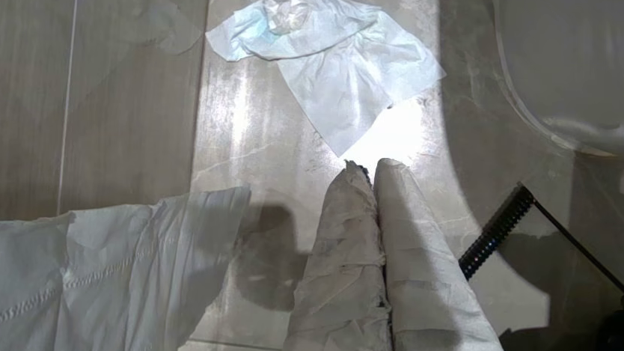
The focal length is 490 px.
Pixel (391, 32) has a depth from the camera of fifty-nine centimetres.
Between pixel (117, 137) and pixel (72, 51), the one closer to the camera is pixel (72, 51).
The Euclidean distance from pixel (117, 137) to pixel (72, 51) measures nine centimetres.
